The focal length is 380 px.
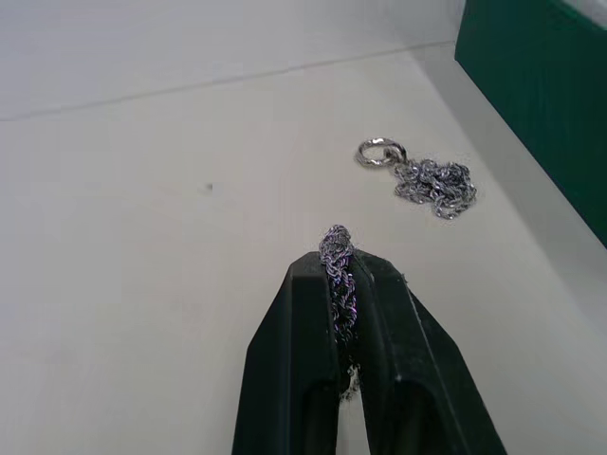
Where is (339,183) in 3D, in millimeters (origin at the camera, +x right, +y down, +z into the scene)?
(17, -20, 170)

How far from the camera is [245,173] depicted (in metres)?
0.177

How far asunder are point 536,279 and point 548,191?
46mm

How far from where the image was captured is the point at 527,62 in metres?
0.160

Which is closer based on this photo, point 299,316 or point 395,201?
point 299,316

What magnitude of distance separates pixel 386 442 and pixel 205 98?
21.1 centimetres

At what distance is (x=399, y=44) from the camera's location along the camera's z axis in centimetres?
24.2

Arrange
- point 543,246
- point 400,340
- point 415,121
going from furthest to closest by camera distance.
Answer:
point 415,121 → point 543,246 → point 400,340

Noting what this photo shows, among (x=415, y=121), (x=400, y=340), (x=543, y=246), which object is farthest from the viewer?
(x=415, y=121)

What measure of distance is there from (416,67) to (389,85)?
2.5cm

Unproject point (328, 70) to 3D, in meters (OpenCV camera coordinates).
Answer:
(0.016, -0.097, 0.230)

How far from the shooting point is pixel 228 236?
154 mm

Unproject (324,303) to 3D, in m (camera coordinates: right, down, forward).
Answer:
(0.004, 0.014, 0.069)

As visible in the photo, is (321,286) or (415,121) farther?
(415,121)

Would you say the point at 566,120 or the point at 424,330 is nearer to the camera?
the point at 424,330

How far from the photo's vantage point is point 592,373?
0.110 m

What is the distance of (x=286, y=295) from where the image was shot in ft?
0.237

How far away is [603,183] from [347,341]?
0.119 meters

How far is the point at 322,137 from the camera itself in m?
0.190

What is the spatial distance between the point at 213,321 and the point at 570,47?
16.5 cm

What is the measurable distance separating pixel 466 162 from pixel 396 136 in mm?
35

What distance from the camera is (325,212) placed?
0.159m

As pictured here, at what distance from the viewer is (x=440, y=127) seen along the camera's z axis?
0.187 meters
